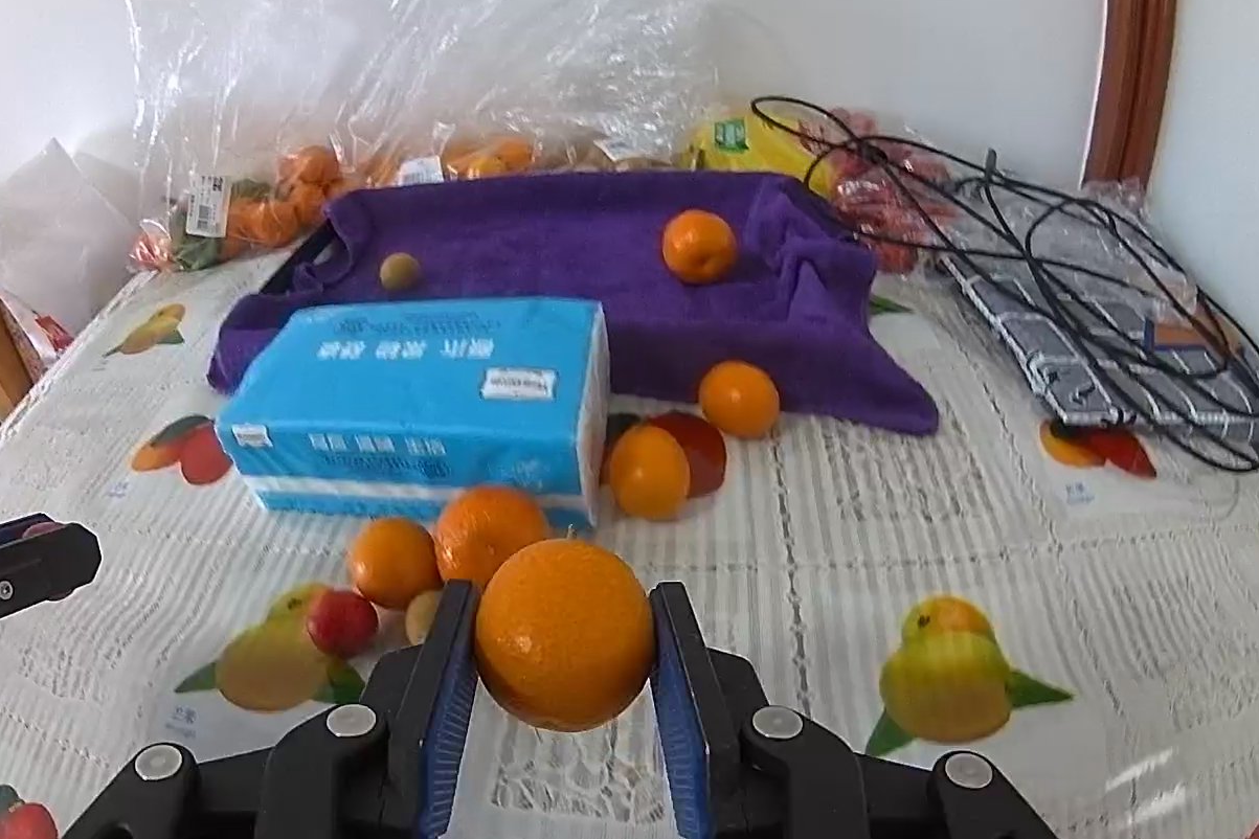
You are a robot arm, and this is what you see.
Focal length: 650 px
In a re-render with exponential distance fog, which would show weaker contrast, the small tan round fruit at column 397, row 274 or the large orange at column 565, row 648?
the small tan round fruit
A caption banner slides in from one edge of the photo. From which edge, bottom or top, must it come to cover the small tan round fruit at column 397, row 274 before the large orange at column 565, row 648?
top
